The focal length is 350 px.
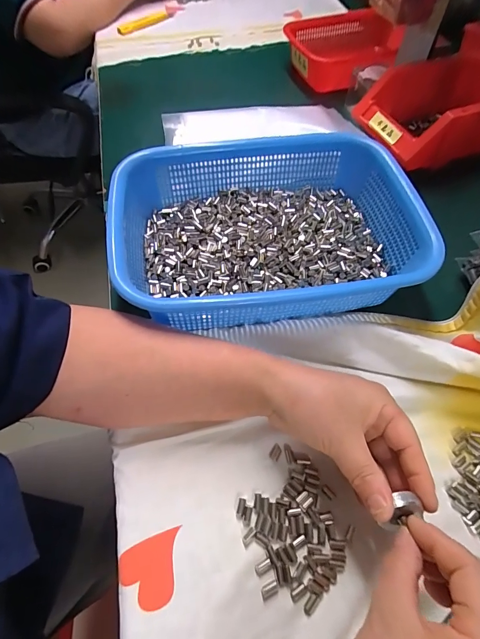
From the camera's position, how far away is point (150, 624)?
22.8 centimetres

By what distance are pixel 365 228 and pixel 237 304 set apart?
0.671 ft

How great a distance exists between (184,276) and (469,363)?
0.26 m

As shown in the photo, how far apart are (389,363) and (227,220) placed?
0.22 meters

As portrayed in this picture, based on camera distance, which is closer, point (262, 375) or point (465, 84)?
point (262, 375)

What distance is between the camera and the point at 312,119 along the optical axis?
1.734 feet

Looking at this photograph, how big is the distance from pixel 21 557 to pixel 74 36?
2.805ft

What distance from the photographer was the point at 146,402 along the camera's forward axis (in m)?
0.26

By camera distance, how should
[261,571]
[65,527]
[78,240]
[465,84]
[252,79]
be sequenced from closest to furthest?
[261,571] < [65,527] < [465,84] < [252,79] < [78,240]

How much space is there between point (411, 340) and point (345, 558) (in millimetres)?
169

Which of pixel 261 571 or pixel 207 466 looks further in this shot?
pixel 207 466

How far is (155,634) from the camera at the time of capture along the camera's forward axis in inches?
8.89

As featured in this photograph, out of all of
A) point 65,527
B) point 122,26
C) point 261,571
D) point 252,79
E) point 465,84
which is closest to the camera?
point 261,571

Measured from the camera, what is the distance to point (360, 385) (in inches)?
9.52

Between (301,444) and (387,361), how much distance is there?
103 mm

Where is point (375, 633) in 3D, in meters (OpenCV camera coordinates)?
(0.066, 0.153, 0.170)

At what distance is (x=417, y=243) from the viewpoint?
0.32 meters

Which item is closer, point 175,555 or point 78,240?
point 175,555

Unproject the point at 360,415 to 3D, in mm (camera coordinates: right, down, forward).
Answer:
(79, 64, 231)

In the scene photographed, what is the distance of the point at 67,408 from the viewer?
0.860 feet

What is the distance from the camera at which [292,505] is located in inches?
10.28

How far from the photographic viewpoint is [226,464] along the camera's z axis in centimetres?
27.8

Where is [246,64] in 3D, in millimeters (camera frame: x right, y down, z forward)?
(14, -519, 712)
